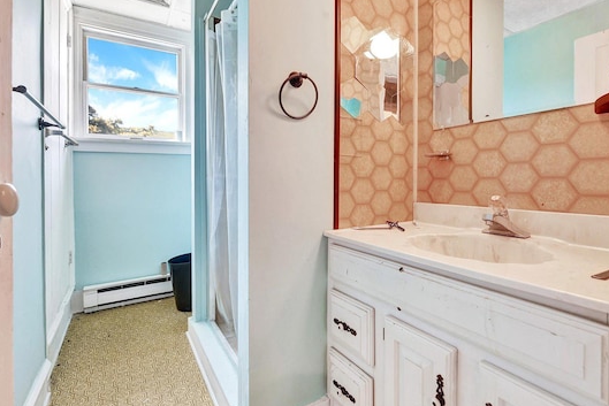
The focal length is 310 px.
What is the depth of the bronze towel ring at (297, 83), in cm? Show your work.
Edge pixels: (297, 71), (297, 120)
Actual size ≈ 18.4 cm
Size in the image = 120 - 71 = 49 px
Depth = focal length × actual size / size in the image = 310 × 18.4 / 49 = 116.4 cm
